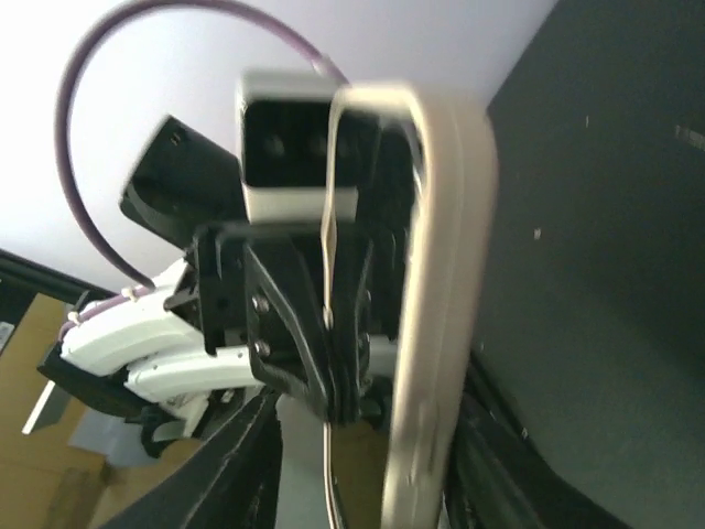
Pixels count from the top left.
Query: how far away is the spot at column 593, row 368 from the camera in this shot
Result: 11.2 inches
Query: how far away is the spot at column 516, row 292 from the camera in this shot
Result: 14.9 inches
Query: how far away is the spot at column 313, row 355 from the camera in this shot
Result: 5.3 inches
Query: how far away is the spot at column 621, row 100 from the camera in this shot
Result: 14.2 inches
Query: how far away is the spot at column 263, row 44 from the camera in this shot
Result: 22.5 inches
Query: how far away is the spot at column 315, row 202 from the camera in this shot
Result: 7.4 inches
